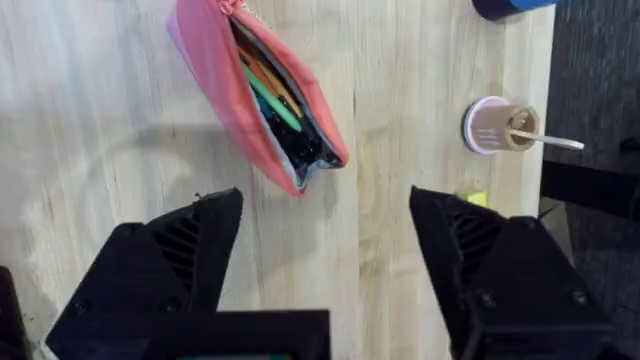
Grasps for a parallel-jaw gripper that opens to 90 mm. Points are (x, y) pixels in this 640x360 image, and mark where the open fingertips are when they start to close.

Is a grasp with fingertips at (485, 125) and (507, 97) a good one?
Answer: No

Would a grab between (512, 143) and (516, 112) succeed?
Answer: No

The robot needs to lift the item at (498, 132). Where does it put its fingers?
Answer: [[509, 158], [519, 96]]

